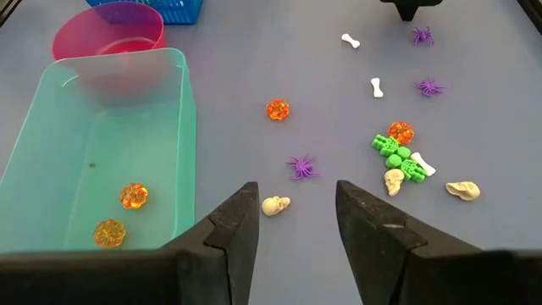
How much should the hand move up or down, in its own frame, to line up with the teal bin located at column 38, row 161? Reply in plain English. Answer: You'd move 0.030 m down.
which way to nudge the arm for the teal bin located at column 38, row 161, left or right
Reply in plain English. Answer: The teal bin located at column 38, row 161? left.
